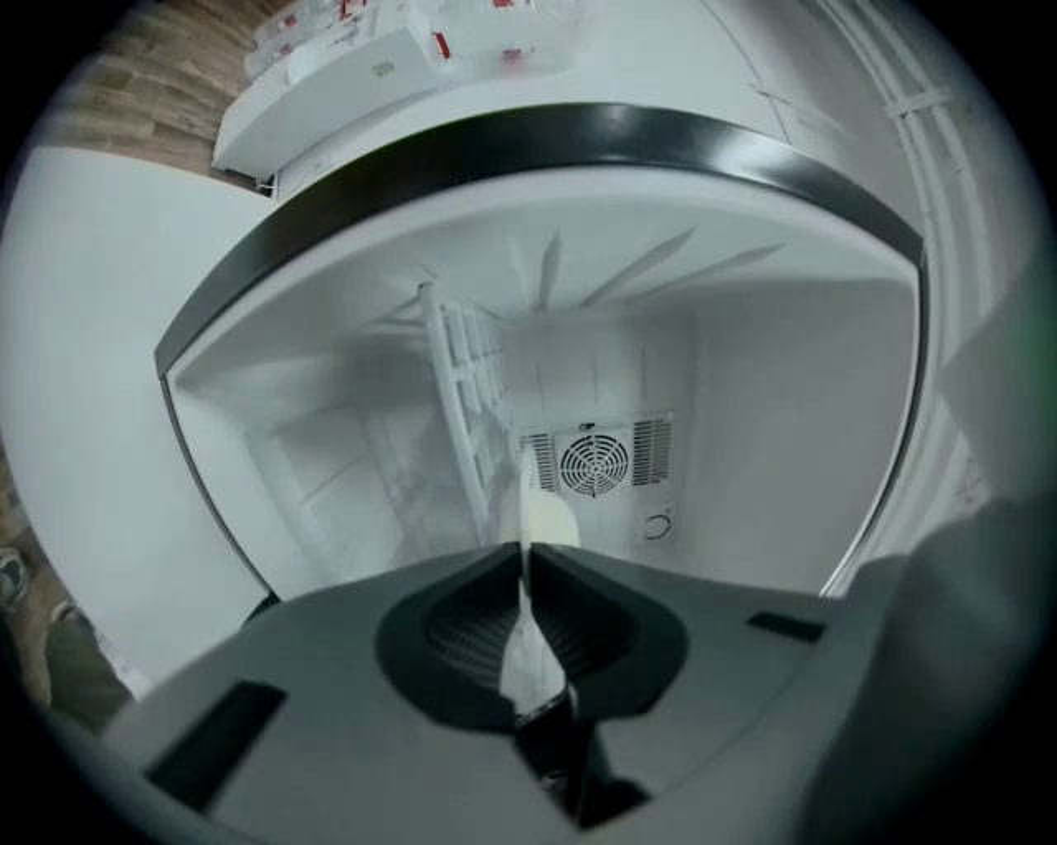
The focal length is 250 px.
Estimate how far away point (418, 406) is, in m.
0.28
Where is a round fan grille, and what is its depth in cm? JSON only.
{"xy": [597, 462], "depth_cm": 28.1}
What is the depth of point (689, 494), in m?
0.29
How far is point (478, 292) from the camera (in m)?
0.11
